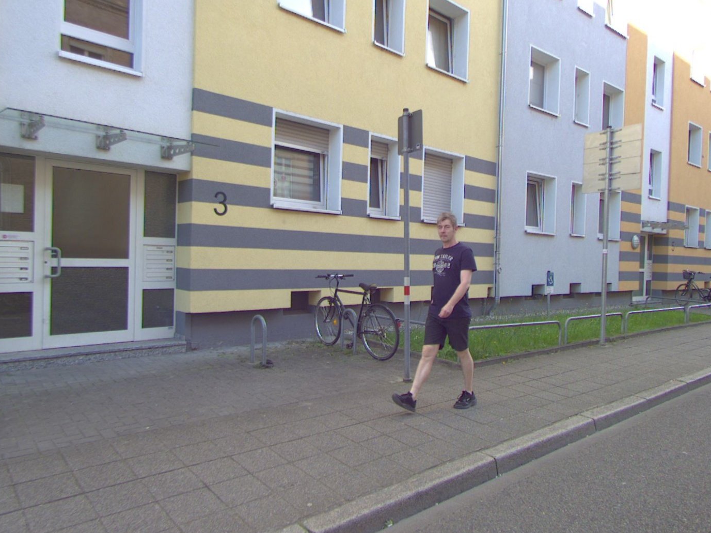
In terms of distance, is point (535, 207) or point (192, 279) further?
point (535, 207)

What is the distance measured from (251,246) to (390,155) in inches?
131

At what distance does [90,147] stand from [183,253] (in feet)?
5.41

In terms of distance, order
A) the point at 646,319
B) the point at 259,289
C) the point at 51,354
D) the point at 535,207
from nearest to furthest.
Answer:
the point at 51,354 → the point at 259,289 → the point at 646,319 → the point at 535,207

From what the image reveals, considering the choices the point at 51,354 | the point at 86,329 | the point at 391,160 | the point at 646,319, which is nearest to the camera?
the point at 51,354

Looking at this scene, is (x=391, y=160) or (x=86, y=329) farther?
(x=391, y=160)

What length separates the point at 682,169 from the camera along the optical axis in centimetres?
1690

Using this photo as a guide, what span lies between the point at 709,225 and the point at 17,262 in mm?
21532

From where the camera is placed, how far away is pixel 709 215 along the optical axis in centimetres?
1872

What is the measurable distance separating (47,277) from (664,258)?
1745 cm

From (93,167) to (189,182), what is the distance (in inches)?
43.5

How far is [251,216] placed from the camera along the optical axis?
7.09 metres

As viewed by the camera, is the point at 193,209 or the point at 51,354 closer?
the point at 51,354

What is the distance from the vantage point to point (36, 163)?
5.72 m

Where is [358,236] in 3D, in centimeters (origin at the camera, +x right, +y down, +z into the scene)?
(3, -48, 836)

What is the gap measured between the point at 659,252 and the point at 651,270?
653 mm

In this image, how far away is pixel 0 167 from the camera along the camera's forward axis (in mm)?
5504

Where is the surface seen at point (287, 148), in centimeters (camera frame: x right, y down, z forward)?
(-107, -178, 799)

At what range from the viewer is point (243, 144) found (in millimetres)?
6925

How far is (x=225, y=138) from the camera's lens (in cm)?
675

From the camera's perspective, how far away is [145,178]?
649 cm

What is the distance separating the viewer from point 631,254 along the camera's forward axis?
1484 cm

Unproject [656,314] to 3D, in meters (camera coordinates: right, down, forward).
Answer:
(6.89, 1.05, 11.80)
